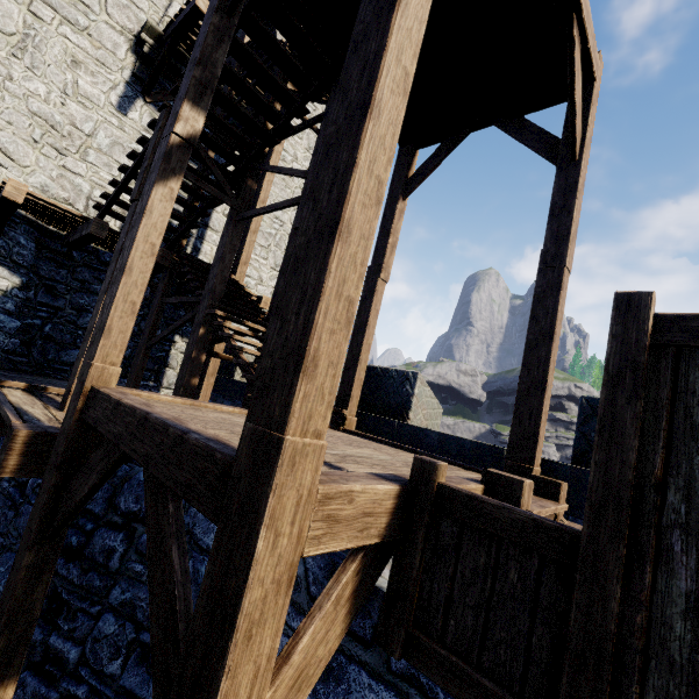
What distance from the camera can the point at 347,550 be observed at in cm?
303

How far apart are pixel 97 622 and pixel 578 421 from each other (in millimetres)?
6157

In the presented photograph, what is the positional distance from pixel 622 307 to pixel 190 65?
4924 millimetres

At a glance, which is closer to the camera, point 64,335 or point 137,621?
point 137,621

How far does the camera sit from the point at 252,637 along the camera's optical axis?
1.52 metres

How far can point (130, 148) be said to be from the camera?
9.84 meters

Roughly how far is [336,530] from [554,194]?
5.30 metres

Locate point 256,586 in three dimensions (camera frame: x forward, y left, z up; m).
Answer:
(1.51, 0.38, -0.96)

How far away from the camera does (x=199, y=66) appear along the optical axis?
4.03 m

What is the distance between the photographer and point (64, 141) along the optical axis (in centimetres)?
878

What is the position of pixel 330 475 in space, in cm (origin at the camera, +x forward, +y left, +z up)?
(203, 10, -69)

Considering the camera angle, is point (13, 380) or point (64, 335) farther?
point (64, 335)

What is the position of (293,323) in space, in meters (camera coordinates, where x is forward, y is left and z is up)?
(1.75, 0.26, 0.12)

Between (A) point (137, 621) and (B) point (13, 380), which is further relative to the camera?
(B) point (13, 380)

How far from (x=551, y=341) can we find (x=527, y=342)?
0.92 feet

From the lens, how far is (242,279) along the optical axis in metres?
9.90

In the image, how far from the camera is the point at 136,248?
376 cm

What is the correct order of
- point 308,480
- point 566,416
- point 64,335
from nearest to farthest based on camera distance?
1. point 308,480
2. point 64,335
3. point 566,416

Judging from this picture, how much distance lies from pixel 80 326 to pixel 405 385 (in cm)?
803

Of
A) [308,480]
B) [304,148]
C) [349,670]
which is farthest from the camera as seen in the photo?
[304,148]

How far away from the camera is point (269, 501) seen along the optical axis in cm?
154

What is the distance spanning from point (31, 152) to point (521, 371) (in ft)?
36.3

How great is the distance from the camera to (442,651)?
6.73 ft
